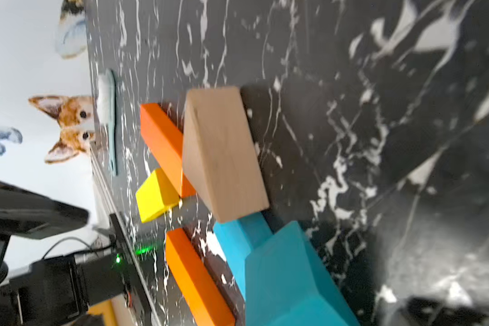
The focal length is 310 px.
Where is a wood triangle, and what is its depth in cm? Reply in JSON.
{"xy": [227, 157], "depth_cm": 13.9}
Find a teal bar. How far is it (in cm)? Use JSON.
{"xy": [237, 245], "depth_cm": 14.8}
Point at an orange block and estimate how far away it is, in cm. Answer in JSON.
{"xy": [197, 294], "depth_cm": 20.8}
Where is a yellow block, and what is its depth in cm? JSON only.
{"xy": [155, 194], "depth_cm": 25.4}
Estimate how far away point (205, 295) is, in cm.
20.6
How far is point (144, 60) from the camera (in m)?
0.272
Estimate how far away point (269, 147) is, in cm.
14.0
